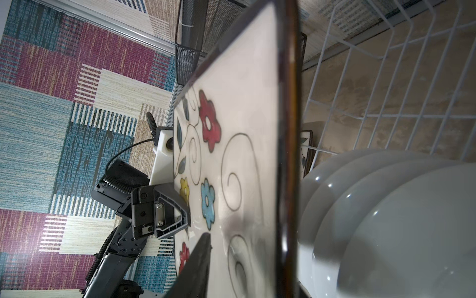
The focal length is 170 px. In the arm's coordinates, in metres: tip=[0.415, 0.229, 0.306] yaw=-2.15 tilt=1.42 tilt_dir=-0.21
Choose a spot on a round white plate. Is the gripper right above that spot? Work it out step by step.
Round white plate: pixel (387, 263)
Where the gripper would land: (362, 255)
Gap right in the image ≈ 0.012 m
Gap up in the image ≈ -0.006 m
Image right, in the arm's axes = (cos(yaw), sin(yaw)) = (cos(-2.15), sin(-2.15)) = (-0.547, -0.837)
Image up, in the arm's axes = (-sin(yaw), cos(yaw)) = (0.837, -0.547)
Move = gap right * image right + gap up * image up = 0.012 * (-0.547, -0.837) + (-0.006) * (0.837, -0.547) = (-0.012, -0.007) m
New position = tip + move = (0.415, 0.229) + (-0.012, -0.007) = (0.403, 0.222) m
Length of the move = sqrt((-0.012)^2 + (-0.007)^2) = 0.014 m
Lined up (within 0.02 m)? 0.014 < 0.02, so yes
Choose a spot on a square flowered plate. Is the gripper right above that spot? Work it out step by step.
Square flowered plate: pixel (238, 103)
Where the gripper would land: (362, 255)
Gap right in the image ≈ 0.057 m (measured parallel to the ground, though from here the point appears left of the landing spot)
Gap up in the image ≈ 0.036 m
Image right, in the arm's axes = (cos(yaw), sin(yaw)) = (cos(-2.15), sin(-2.15)) = (-0.547, -0.837)
Image up, in the arm's axes = (-sin(yaw), cos(yaw)) = (0.837, -0.547)
Move = gap right * image right + gap up * image up = 0.057 * (-0.547, -0.837) + 0.036 * (0.837, -0.547) = (-0.001, -0.067) m
New position = tip + move = (0.415, 0.229) + (-0.001, -0.067) = (0.414, 0.162) m
Length of the move = sqrt((-0.001)^2 + (-0.067)^2) = 0.067 m
Lined up (within 0.02 m)? 0.067 >= 0.02, so no
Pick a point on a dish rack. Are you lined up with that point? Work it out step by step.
Dish rack: pixel (404, 117)
Where the gripper would land: (362, 255)
Gap right in the image ≈ 0.045 m
Gap up in the image ≈ 0.183 m
Image right, in the arm's axes = (cos(yaw), sin(yaw)) = (cos(-2.15), sin(-2.15)) = (-0.547, -0.837)
Image up, in the arm's axes = (-sin(yaw), cos(yaw)) = (0.837, -0.547)
Move = gap right * image right + gap up * image up = 0.045 * (-0.547, -0.837) + 0.183 * (0.837, -0.547) = (0.129, -0.138) m
New position = tip + move = (0.415, 0.229) + (0.129, -0.138) = (0.544, 0.091) m
Length of the move = sqrt(0.129^2 + (-0.138)^2) = 0.189 m
Lined up (within 0.02 m)? 0.189 >= 0.02, so no
